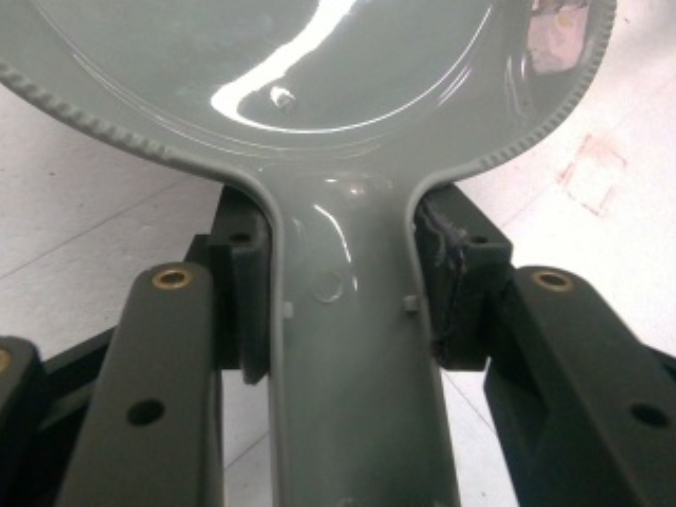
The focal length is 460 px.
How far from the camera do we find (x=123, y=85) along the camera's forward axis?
0.325 ft

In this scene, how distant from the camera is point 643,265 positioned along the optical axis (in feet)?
0.711

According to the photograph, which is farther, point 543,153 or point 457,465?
point 543,153

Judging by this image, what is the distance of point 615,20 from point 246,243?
31.5 cm

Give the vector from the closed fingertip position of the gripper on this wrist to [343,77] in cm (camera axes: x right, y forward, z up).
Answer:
(0.4, 1.0, 4.1)

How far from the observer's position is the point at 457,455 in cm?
16.1

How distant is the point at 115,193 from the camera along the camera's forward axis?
164mm

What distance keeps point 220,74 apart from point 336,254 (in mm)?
54

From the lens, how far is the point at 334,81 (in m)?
0.117

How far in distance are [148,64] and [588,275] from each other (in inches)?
7.55

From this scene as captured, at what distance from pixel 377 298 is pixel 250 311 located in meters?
0.025

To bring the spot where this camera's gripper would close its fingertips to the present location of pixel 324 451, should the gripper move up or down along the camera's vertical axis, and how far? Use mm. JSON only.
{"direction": "down", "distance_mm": 38}

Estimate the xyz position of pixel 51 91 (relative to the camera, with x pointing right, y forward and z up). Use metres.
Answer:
(-0.048, 0.073, 0.027)

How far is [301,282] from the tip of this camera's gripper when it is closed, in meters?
0.024

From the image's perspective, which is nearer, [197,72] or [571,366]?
[571,366]

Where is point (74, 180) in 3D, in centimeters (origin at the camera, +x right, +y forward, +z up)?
(-9.7, 16.2, 2.7)

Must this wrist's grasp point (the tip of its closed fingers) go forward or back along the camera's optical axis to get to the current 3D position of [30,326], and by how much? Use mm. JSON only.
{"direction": "forward", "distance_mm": 31}

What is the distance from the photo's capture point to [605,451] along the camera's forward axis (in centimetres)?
4.8

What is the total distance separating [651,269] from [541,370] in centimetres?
19.3

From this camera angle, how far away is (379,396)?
8.1 centimetres

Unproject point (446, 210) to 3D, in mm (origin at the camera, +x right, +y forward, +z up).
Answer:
(20, 88, 8)

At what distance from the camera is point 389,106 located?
0.120 m

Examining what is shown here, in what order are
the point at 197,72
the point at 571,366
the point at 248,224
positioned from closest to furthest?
the point at 571,366
the point at 248,224
the point at 197,72

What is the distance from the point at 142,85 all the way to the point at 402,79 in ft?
0.216

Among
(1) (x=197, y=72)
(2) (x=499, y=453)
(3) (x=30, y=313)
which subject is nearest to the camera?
(1) (x=197, y=72)

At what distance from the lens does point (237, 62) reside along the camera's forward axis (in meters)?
0.109

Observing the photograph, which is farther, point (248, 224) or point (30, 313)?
point (30, 313)
